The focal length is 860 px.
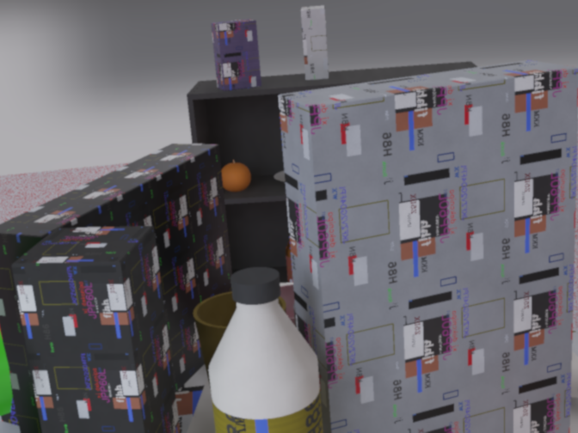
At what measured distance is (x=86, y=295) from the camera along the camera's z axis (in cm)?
53.3

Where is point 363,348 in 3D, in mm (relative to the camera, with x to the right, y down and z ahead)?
(49, 88, 572)

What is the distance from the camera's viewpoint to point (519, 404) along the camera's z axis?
0.631 m

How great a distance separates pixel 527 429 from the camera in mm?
641

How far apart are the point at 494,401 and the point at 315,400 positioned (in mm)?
158

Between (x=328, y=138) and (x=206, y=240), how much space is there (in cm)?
34.2

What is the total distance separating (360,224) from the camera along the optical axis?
54.7 centimetres

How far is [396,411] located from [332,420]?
4.8 centimetres

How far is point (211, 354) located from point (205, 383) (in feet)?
0.478

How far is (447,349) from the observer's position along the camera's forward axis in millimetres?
596

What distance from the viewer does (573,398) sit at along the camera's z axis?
74.0 centimetres

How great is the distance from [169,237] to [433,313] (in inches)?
11.17

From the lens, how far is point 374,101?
1.731 feet

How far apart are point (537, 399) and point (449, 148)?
212 millimetres

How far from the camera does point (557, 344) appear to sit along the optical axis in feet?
2.064

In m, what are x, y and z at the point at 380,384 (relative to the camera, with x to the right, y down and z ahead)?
(0.062, 0.114, 0.584)

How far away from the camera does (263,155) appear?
240.9cm

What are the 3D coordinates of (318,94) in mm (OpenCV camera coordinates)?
(19, -79, 552)
